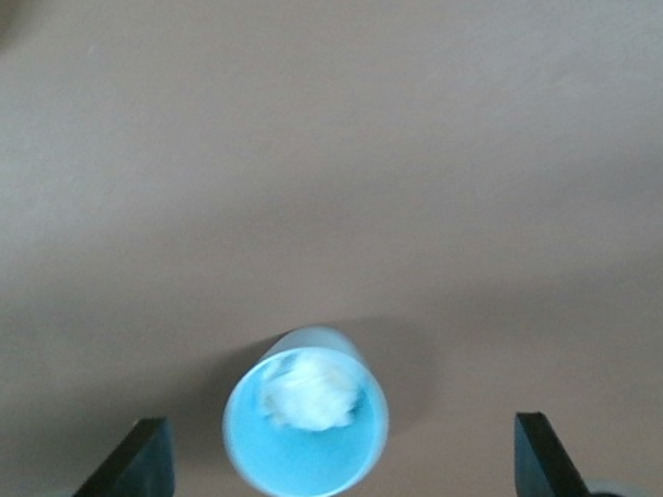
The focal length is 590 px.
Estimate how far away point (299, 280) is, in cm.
36.1
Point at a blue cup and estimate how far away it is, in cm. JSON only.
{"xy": [296, 464], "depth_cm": 31.8}
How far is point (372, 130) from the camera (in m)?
0.358
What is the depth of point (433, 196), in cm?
36.2
